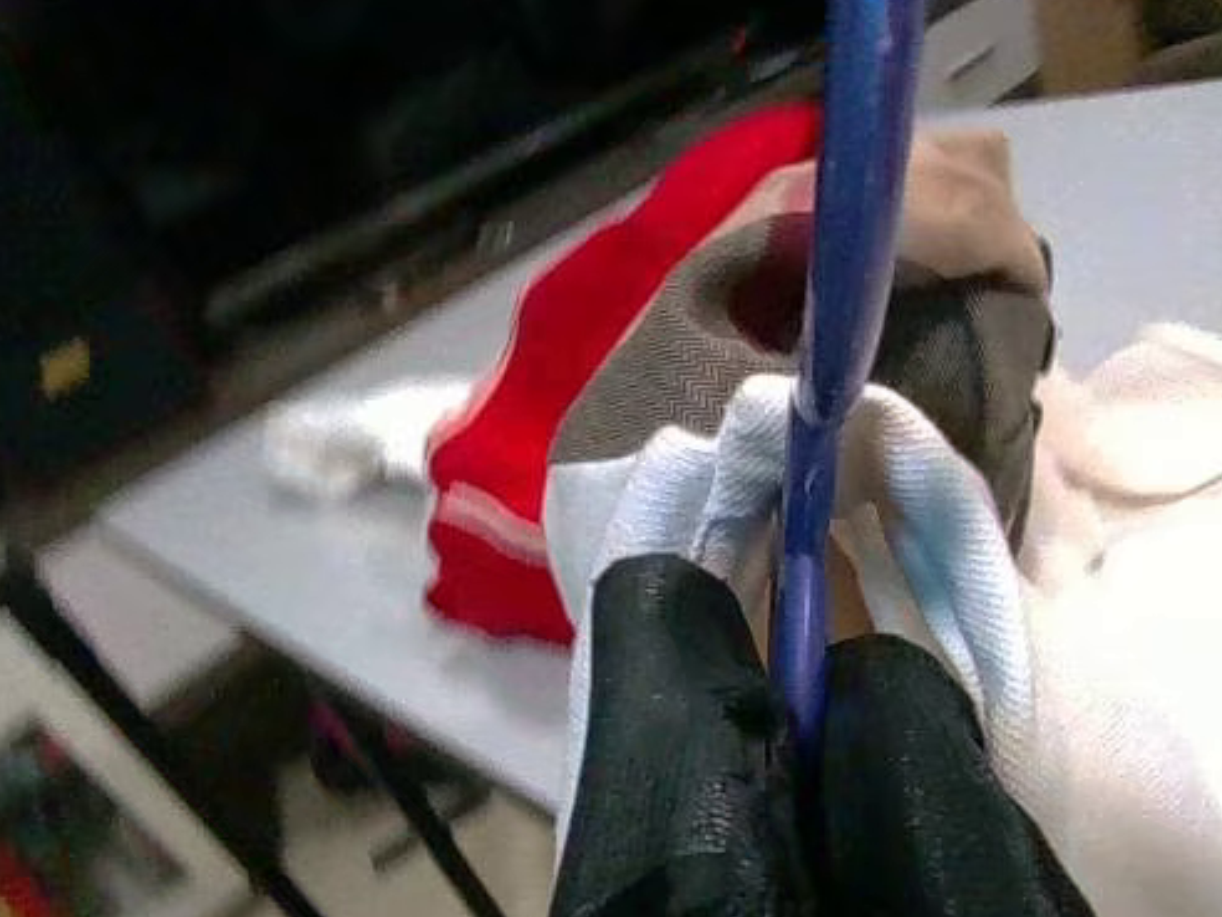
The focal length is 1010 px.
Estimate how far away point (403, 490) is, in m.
0.548
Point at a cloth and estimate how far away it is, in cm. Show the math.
Position in the image: (483, 597)
Edge pixels: (460, 620), (698, 145)
Span in pixels = sqrt((698 - 460)**2 + (620 - 145)**2) = 531 px
Real span ~ 21.5 cm
Distance = focal length * real span / span in pixels = 1010 * 21.5 / 531 = 40.9 cm
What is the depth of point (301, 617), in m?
0.465
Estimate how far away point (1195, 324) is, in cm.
41.6
